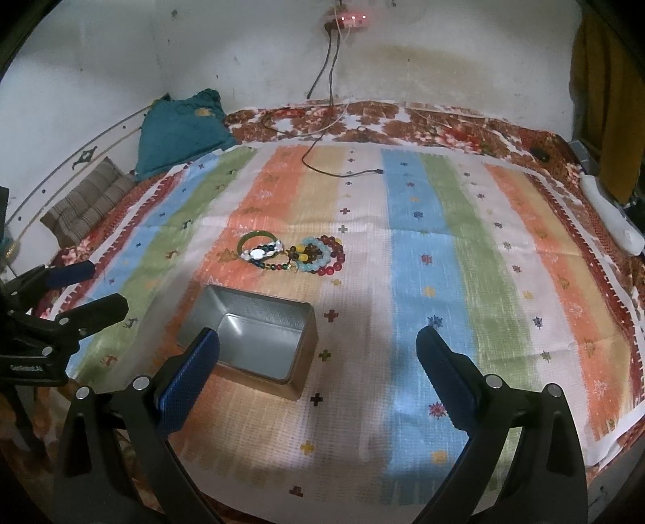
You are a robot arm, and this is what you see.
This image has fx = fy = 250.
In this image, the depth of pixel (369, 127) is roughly 774 millimeters.
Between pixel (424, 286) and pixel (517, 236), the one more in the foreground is pixel (424, 286).
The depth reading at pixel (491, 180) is 550 millimeters.
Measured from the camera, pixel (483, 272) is 347 millimeters away.
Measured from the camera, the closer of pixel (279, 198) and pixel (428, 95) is pixel (279, 198).
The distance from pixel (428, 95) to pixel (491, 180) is 527 millimeters.
